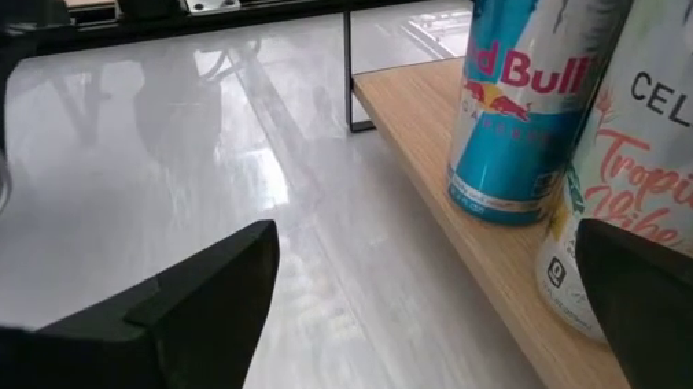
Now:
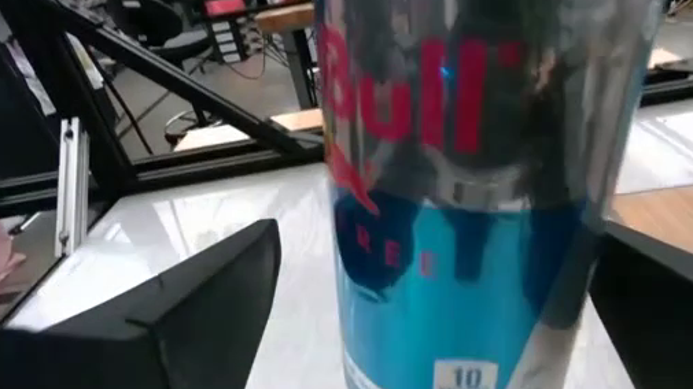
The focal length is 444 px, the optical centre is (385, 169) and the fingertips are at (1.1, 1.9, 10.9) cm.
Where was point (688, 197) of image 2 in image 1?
[419, 73]
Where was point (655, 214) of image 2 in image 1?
[393, 89]
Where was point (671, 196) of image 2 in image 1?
[408, 73]
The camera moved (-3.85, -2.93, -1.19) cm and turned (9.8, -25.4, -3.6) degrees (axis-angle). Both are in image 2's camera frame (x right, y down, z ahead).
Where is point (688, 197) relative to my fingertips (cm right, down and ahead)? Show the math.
In image 1: (419, 73)
Lens distortion: small
Without the rotation = (419, 73) rotated by (-9.8, 25.4, 3.6) degrees = (640, 153)
Shift in x = 640 - 688 = -48 px
Pixels from centre = 640 - 385 = 255 px
Depth = (focal length * move right - pixels from centre * move ahead) / shift = (444 * (-3.85) - 255 * (-1.19)) / (-48) = (-1709.4 - (-303.45)) / (-48) = -1405.95 / (-48) = 29.3 cm
Right of the camera ≈ 20.2 cm
Down from the camera ≈ 1.9 cm
Offset = (right, down, depth) - fingertips = (20.2, 1.9, 29.3) - (1.1, 1.9, 10.9) = (19.1, 0.0, 18.4) cm
Would closing now pinch that exact spot? no
